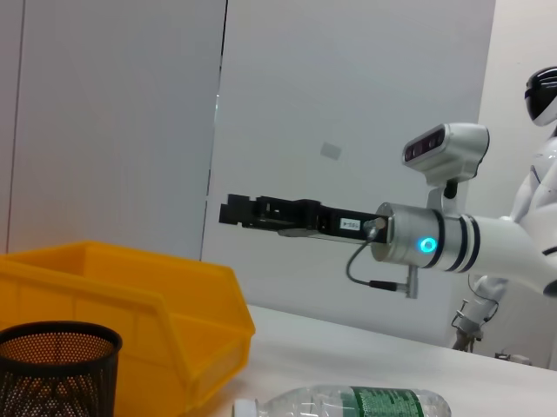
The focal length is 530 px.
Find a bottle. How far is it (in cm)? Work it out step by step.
Position in the image: (322, 400)
Endpoints: (236, 401), (446, 401)
Apparent span = 446 - 236 = 210 px
Real span ~ 17.4 cm
Distance = focal length * real span / apparent span = 530 * 17.4 / 210 = 43.9 cm
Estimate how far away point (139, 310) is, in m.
0.427
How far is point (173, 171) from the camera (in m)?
0.773
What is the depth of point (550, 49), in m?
2.330
